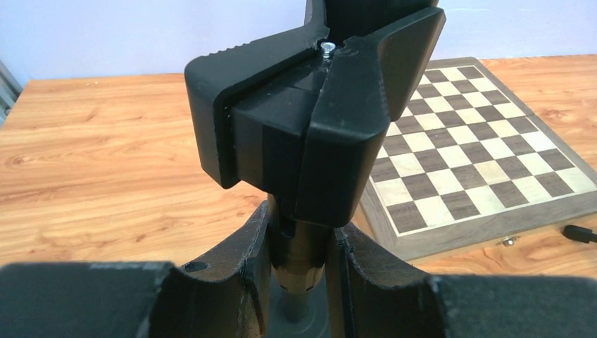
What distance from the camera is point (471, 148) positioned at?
35.9cm

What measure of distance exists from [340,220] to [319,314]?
189 mm

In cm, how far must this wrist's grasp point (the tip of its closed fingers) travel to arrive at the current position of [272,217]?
4.7

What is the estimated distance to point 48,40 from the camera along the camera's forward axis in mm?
382

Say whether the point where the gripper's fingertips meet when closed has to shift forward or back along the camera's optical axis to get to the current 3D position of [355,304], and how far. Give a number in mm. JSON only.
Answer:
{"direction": "back", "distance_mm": 87}

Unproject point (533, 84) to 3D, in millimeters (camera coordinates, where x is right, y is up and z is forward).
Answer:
(379, 145, 497)

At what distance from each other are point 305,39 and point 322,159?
0.031 meters

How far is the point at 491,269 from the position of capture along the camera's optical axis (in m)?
0.294

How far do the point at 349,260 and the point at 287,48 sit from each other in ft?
0.174

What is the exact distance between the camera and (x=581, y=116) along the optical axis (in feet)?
1.485

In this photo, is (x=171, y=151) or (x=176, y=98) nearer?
(x=171, y=151)

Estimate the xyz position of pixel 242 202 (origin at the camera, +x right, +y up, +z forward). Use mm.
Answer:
(-65, -32, 322)

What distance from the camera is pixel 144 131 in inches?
14.74

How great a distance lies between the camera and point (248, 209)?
0.317 metres

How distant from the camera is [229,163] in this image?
6.3 centimetres

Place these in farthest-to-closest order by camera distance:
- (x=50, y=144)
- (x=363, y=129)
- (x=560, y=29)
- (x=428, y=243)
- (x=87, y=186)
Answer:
(x=560, y=29)
(x=50, y=144)
(x=87, y=186)
(x=428, y=243)
(x=363, y=129)

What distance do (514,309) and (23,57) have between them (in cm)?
55.5

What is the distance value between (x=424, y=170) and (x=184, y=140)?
283mm

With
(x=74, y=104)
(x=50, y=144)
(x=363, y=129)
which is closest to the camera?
(x=363, y=129)

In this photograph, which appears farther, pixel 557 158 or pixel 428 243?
pixel 557 158

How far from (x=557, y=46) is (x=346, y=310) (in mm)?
706

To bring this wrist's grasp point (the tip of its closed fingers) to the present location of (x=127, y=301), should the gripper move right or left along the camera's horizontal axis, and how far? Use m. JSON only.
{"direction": "left", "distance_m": 0.017}

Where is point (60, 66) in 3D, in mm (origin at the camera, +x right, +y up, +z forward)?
(-333, 144, 410)

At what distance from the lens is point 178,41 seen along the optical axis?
414 millimetres

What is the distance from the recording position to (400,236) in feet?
0.926

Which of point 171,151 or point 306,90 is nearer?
point 306,90

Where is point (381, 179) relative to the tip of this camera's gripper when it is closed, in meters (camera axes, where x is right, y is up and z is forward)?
(0.084, 0.010, 0.172)
